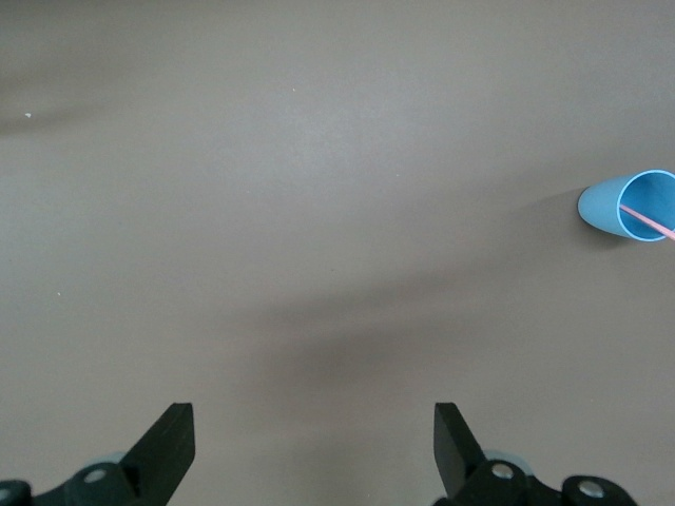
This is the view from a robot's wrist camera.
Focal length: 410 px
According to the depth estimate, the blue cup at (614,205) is 46 cm from the camera.
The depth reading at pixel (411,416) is 60 cm.
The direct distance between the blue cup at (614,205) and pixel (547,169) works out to 11 cm.
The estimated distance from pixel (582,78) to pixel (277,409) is 61 cm.
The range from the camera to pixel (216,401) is 60 cm.
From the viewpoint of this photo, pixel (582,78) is 52 cm away.
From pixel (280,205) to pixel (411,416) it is 36 cm.
